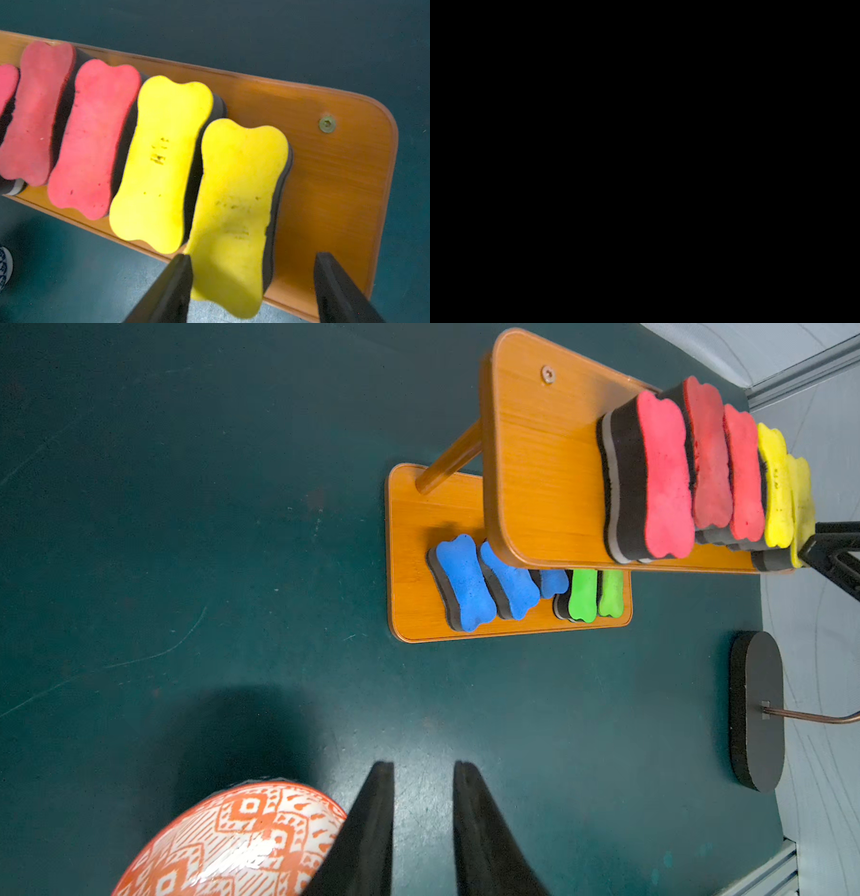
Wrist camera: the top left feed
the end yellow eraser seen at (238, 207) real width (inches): 1.3
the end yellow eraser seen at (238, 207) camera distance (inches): 3.8
